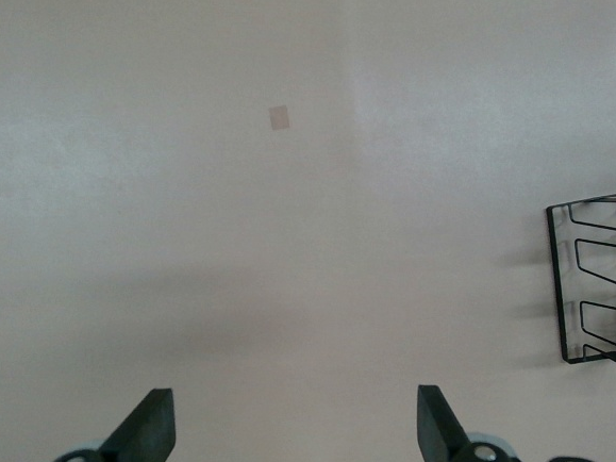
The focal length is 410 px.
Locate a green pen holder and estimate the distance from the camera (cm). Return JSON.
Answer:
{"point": null, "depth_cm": null}
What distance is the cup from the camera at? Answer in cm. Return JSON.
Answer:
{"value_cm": null}
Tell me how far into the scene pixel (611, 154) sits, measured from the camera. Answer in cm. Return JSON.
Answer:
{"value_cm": 54.1}
